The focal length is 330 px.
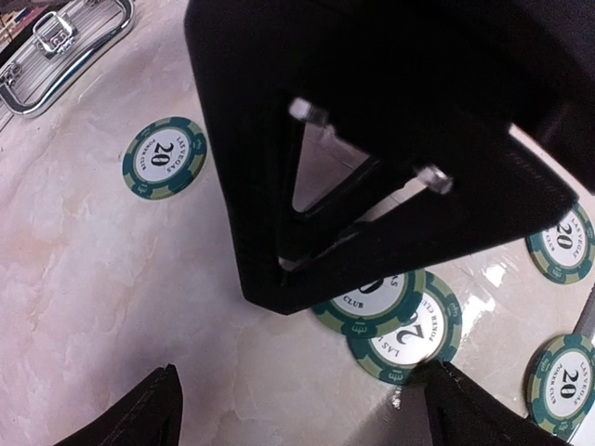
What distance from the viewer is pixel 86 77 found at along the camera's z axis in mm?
159

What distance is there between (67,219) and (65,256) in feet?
0.060

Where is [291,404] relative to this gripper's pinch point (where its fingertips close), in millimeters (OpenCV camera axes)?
(-4, 10, 4)

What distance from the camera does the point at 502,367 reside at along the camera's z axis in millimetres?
95

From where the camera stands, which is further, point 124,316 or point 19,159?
point 19,159

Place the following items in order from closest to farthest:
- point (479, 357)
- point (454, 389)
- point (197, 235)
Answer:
1. point (454, 389)
2. point (479, 357)
3. point (197, 235)

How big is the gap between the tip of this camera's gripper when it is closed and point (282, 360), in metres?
0.012

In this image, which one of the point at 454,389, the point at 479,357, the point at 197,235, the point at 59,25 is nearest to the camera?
the point at 454,389

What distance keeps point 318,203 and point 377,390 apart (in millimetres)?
65

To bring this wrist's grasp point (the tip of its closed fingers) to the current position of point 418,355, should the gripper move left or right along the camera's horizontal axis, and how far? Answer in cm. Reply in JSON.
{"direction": "right", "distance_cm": 3.9}

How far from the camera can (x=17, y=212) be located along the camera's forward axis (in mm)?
133

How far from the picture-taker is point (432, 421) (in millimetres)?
84

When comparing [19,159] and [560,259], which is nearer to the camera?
[560,259]

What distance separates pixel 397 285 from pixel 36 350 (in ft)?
0.517

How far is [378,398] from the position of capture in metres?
0.096

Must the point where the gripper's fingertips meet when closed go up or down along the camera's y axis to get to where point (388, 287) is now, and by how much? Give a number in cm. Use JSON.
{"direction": "up", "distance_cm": 2.9}

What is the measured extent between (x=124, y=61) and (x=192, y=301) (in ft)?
0.482

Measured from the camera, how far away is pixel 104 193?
0.426 feet

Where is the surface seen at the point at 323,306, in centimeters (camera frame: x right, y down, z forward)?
(0.8, 2.7, 10.7)

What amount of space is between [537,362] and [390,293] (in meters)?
0.065

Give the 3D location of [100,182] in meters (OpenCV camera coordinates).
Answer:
(-0.091, -0.019, 0.132)

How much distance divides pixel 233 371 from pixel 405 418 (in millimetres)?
61

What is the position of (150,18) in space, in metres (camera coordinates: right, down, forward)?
(-0.097, -0.135, 0.171)

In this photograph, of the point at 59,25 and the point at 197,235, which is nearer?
the point at 197,235

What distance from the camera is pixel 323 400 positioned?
0.321 feet

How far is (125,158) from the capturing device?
134 mm

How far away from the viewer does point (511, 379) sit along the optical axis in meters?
0.092
